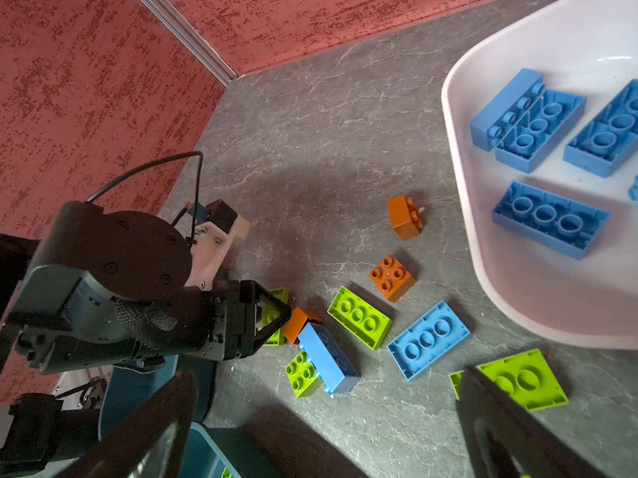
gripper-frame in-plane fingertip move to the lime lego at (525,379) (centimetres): right 14.2, down 8.2
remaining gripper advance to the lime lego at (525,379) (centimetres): 6.0
